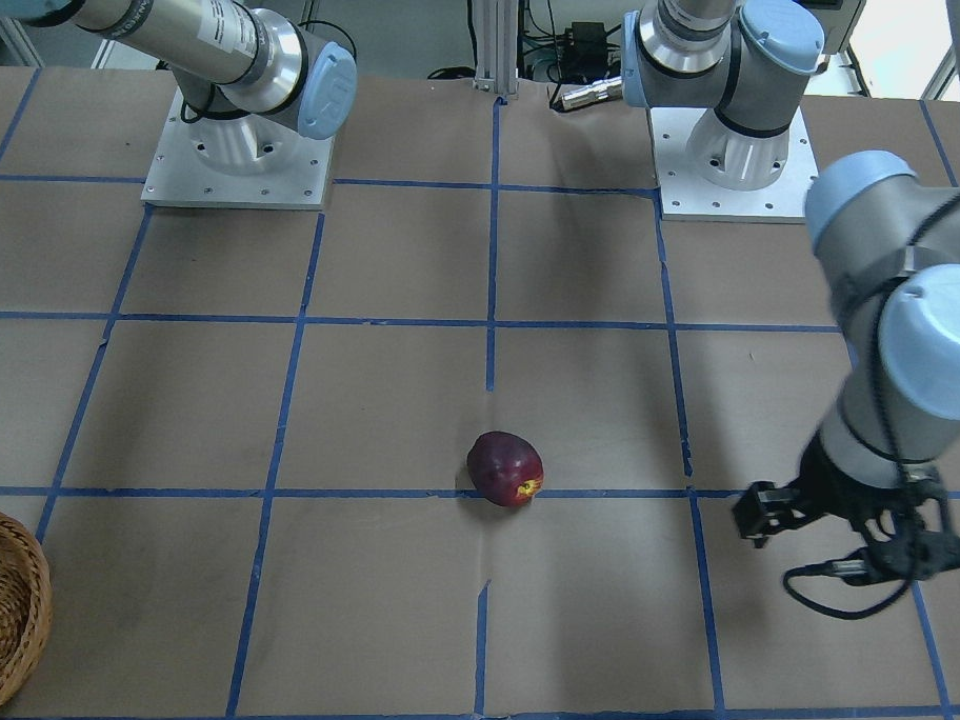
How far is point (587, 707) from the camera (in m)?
0.74
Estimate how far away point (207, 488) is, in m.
0.84
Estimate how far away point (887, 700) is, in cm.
76.1
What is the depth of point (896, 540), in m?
0.49
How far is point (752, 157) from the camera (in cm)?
105.5
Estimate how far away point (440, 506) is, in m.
0.84
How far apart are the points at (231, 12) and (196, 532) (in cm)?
55.2
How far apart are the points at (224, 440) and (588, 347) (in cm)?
46.0
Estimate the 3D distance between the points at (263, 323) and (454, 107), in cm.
47.5
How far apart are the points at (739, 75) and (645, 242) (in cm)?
24.6
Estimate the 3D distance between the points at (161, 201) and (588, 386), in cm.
66.3
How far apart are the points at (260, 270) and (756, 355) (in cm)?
67.4
